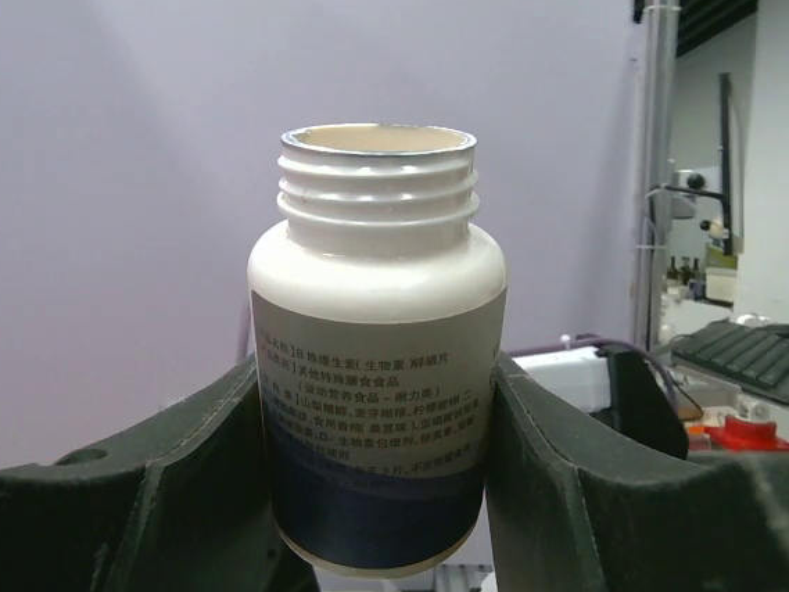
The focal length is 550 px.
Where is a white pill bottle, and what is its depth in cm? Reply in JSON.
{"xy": [377, 289], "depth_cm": 8.5}
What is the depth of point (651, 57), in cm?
57.8
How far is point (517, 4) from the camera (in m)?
0.584
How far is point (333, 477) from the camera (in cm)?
9.8
